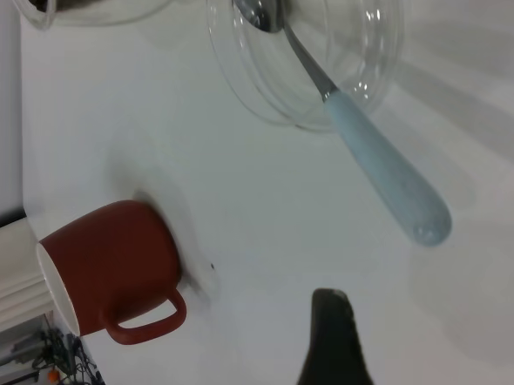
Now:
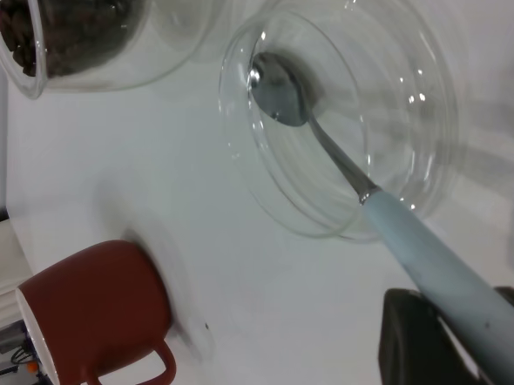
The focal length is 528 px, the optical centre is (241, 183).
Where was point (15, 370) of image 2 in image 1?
[36, 377]
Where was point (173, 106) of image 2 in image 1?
[171, 55]
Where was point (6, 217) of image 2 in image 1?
[23, 215]
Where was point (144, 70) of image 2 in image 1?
[144, 27]
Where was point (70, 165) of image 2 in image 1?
[81, 141]
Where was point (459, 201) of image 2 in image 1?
[409, 76]
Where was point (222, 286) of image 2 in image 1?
[224, 221]
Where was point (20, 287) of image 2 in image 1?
[41, 242]
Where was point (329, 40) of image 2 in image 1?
out of view
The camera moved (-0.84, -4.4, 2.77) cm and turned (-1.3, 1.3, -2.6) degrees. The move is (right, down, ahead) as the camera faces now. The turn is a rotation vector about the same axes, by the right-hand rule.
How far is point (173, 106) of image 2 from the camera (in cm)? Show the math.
Same point in image 1: (171, 55)
Lens distortion: small
Corrected for the turn = (171, 55) rotated by (1.3, -1.3, 2.6) degrees = (165, 38)
Disparity in y = 38 - 106 = -68 px
Pixels from centre = 38 - 183 = -145 px
Depth = (focal length · move down - pixels from centre · move ahead) / disparity = (528 · (-4.4) - (-145) · 2.77) / (-68) = (-2323.2 - (-401.65)) / (-68) = -1921.55 / (-68) = 28.3 cm
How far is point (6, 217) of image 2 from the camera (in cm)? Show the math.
Same point in image 1: (23, 215)
Lens distortion: small
Corrected for the turn = (23, 215) rotated by (1.3, -1.3, 2.6) degrees = (8, 193)
Disparity in y = 193 - 217 = -24 px
Pixels from centre = 193 - 183 = 10 px
Depth = (focal length · move down - pixels from centre · move ahead) / disparity = (528 · (-4.4) - 10 · 2.77) / (-24) = (-2323.2 - 27.7) / (-24) = -2350.9 / (-24) = 98.0 cm
